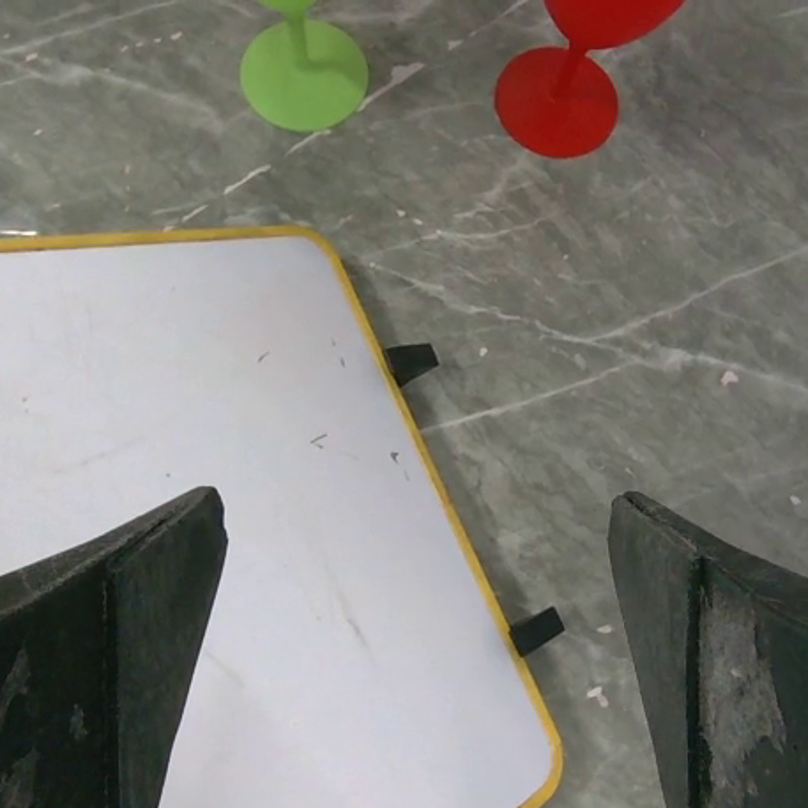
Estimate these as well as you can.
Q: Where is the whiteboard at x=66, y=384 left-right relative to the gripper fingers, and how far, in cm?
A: left by 13.9 centimetres
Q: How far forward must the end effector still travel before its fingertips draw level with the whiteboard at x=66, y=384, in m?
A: 0.093 metres
